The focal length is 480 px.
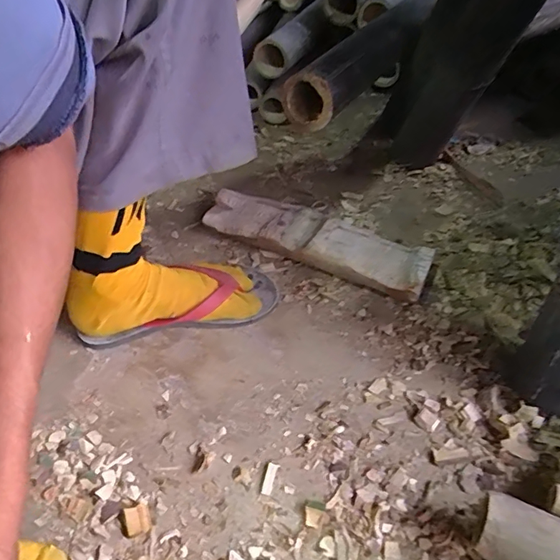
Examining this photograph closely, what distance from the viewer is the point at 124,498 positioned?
443 mm

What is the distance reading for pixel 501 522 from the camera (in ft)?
1.164

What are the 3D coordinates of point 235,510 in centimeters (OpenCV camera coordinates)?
(-4.0, 20.8, 43.4)

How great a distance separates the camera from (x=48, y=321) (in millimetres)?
277

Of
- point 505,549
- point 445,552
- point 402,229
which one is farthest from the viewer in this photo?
point 402,229

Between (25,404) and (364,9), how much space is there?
2.876 ft

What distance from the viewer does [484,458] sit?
443 mm

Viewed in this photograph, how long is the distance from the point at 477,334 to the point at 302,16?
0.654m

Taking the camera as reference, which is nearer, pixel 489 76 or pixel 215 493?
pixel 215 493

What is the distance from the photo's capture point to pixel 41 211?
284 mm

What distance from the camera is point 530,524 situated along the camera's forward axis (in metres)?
0.349

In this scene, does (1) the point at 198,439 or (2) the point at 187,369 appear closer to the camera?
(1) the point at 198,439

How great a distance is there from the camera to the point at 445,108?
0.767m

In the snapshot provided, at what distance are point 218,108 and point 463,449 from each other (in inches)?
15.36

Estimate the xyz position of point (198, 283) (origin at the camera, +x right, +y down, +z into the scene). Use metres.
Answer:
(-0.094, 0.004, 0.556)

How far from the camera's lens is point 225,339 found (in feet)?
1.830

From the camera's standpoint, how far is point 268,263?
0.639 metres

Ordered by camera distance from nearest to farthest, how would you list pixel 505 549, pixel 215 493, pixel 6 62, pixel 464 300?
1. pixel 6 62
2. pixel 505 549
3. pixel 215 493
4. pixel 464 300

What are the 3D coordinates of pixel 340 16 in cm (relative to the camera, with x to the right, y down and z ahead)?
(10.9, -47.4, 86.4)

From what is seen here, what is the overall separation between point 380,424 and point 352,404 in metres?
0.034

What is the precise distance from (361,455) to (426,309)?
19.2cm

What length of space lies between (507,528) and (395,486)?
105 millimetres

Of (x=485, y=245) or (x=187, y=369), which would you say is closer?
(x=187, y=369)
